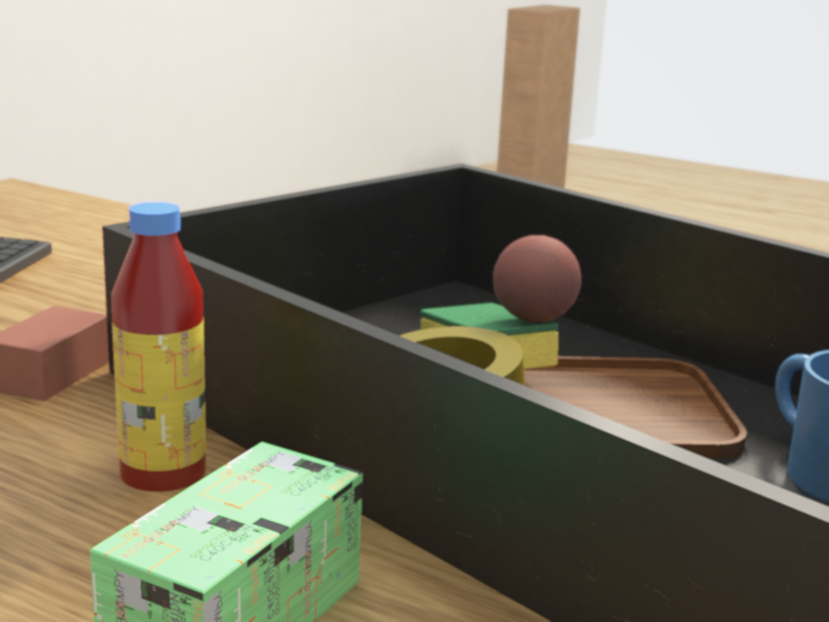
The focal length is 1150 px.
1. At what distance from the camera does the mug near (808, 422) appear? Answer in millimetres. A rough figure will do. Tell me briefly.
751 mm from the camera.
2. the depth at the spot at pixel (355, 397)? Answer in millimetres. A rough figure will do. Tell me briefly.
Looks like 691 mm.
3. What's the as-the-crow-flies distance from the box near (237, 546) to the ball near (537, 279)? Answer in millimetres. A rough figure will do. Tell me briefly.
Somewhere around 376 mm.
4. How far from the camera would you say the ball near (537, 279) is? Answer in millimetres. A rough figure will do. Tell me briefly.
Maybe 845 mm.
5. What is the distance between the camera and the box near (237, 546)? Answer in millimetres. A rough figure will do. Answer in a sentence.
It's about 540 mm away.
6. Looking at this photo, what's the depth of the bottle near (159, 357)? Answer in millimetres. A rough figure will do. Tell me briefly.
About 698 mm from the camera.
